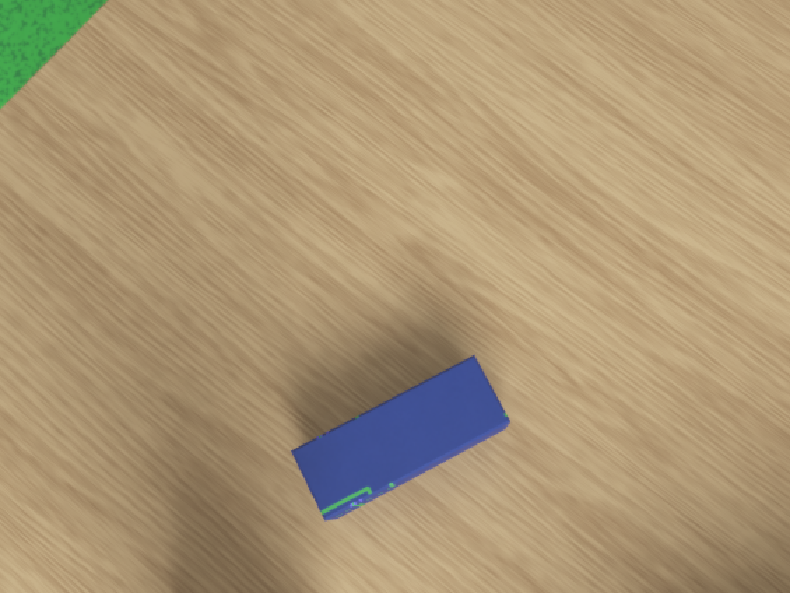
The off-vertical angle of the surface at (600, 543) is 90°.
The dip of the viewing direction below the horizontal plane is 75°.
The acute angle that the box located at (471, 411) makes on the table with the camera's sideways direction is 27°.
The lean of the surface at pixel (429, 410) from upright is 90°.
